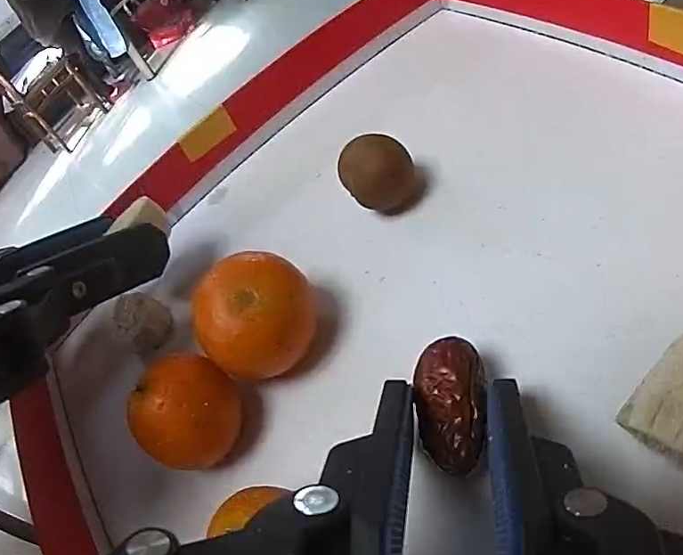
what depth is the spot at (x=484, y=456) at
119 mm
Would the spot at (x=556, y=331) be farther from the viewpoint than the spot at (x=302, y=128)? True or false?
False
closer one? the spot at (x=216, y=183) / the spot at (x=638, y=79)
The spot at (x=638, y=79)
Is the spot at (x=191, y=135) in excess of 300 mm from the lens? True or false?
False
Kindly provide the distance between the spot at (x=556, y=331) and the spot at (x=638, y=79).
105 mm
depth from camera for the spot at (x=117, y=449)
176 mm
